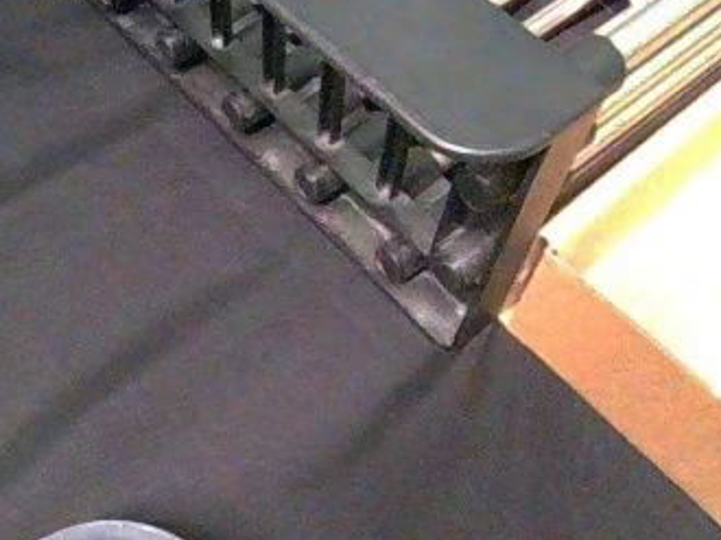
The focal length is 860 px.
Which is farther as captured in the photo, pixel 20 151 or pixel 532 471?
pixel 20 151

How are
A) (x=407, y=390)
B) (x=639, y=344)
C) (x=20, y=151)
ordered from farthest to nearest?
(x=20, y=151)
(x=407, y=390)
(x=639, y=344)

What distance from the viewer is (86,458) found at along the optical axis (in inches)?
7.84

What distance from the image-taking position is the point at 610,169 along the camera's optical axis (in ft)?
0.683

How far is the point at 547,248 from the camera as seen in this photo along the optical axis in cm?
19.8

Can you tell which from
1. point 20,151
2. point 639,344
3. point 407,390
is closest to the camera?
point 639,344

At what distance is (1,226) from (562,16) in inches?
6.86

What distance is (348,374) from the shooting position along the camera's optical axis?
0.709 ft

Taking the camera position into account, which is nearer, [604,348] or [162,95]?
[604,348]

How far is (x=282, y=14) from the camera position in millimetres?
161

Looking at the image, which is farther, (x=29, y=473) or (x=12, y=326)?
(x=12, y=326)

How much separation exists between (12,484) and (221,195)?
97 mm

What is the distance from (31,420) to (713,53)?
181 mm

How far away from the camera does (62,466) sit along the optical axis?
19.7 cm

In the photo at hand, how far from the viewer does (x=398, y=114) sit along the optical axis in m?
0.149

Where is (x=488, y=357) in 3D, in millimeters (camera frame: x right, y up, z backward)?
(32, -22, -222)

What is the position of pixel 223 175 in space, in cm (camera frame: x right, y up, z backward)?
(-3.9, 2.6, -24.6)

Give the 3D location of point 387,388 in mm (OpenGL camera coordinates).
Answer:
(7, -30, -215)

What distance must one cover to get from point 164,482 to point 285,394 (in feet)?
0.120

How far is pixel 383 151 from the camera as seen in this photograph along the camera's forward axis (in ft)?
0.698

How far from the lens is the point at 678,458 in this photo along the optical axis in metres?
0.203

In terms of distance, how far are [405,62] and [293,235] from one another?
3.58 inches

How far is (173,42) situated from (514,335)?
5.05 inches
